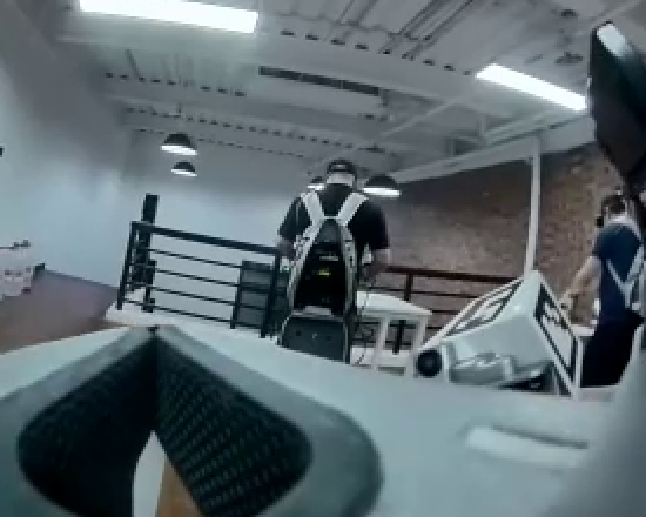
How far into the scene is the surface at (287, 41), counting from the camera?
308cm

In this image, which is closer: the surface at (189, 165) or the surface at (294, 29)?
the surface at (294, 29)

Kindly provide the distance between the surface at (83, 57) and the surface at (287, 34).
255cm

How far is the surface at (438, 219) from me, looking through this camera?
577cm

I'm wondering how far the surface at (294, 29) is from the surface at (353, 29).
54cm

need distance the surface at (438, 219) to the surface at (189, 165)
376cm

